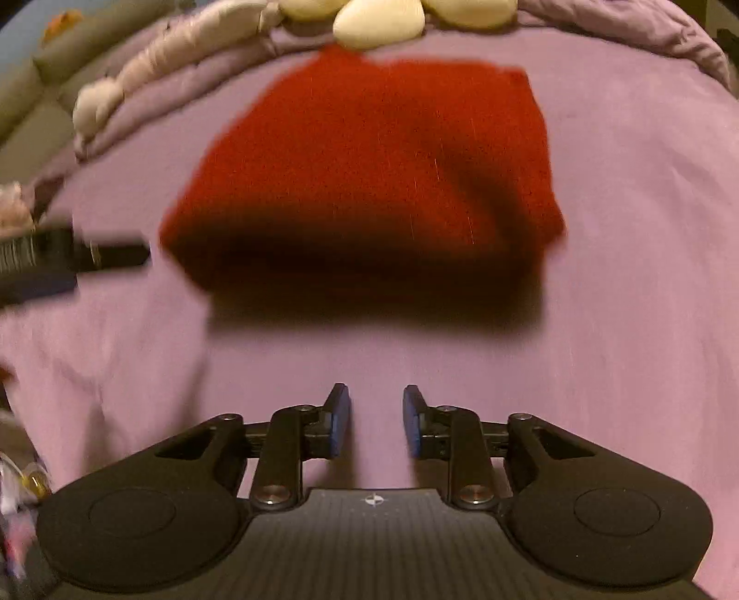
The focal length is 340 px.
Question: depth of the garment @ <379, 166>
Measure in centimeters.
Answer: 14.9 cm.

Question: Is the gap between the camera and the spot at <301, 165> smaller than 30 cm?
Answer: Yes.

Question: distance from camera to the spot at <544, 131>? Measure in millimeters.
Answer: 176 mm.

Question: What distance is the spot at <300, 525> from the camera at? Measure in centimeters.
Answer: 4.9 cm.

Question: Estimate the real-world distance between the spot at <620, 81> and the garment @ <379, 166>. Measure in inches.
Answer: 16.2 in.

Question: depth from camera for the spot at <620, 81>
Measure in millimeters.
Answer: 280 mm.

